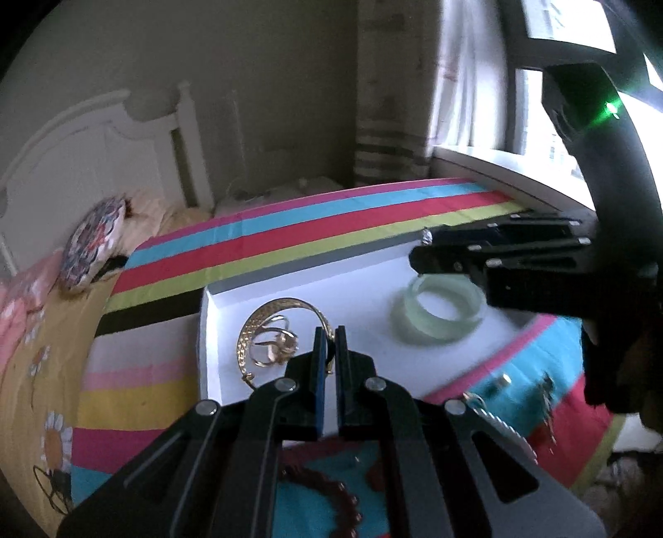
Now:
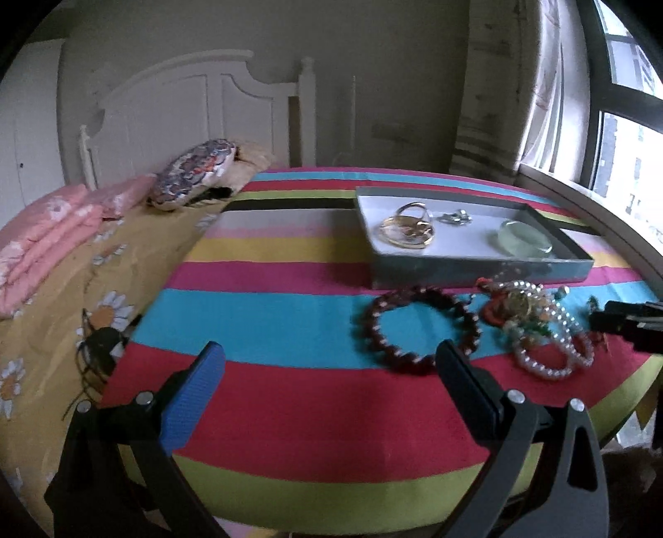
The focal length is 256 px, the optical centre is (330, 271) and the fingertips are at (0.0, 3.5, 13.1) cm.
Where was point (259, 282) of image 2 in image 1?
[128, 460]
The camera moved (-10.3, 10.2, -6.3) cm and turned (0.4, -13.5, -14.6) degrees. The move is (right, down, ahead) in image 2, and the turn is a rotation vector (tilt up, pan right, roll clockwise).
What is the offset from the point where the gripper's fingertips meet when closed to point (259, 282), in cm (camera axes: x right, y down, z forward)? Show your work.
Same point in image 1: (128, 460)
Lens distortion: too large to triangulate
Depth by eye ≈ 21.1 cm
Right of the camera = (x − centre x) × depth / focal length = (259 − 330) × 21.1 / 256 = -5.9 cm
Down from the camera = (y − centre y) × depth / focal length = (282 − 271) × 21.1 / 256 = 0.9 cm
Offset = (right, down, depth) − fingertips = (-5.9, 0.9, 21.1) − (0.0, 3.5, 13.1) = (-5.9, -2.6, 8.0) cm
Between the fingers? no
